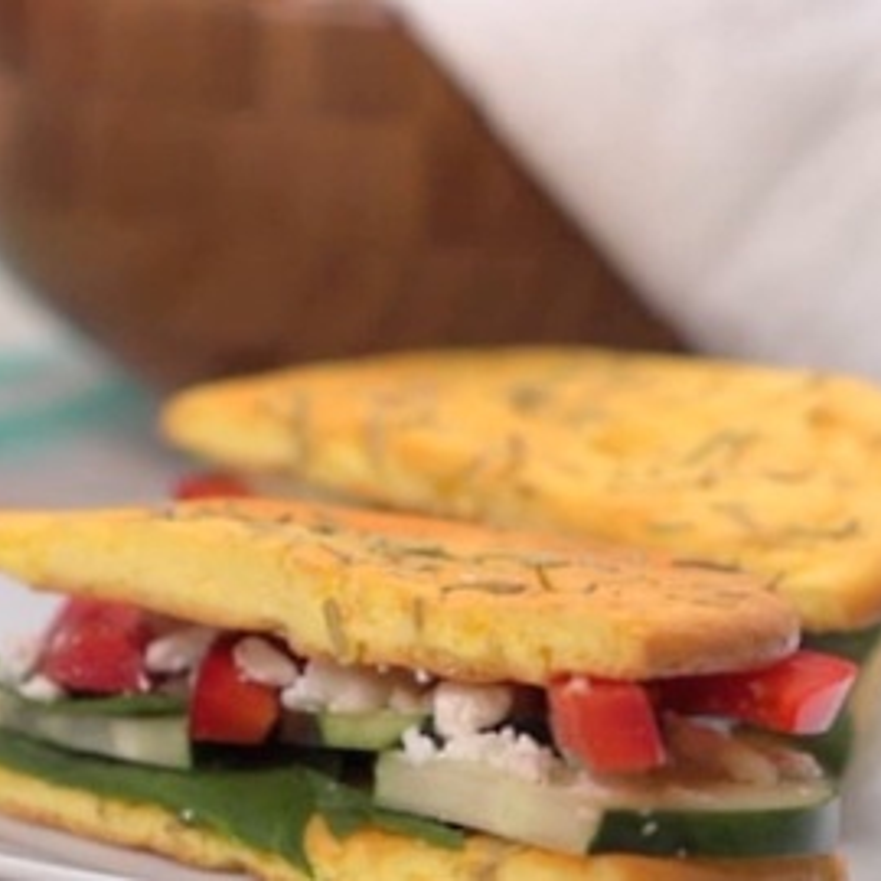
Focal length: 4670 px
the depth at the yellow egg bread at pixel [389, 585] (centimetres)?
54.1 cm
Which of the cucumber slice at pixel [615, 810] and the cloud bread sandwich at pixel [615, 464] is at the front, depth-wise?
the cucumber slice
how long the cucumber slice at pixel [615, 810] in real life
In centimetres, please.
5.3 cm
What is the distance between the camera and the red bell pepper slice at pixel [768, 693] (centimetres)?
54.3 cm
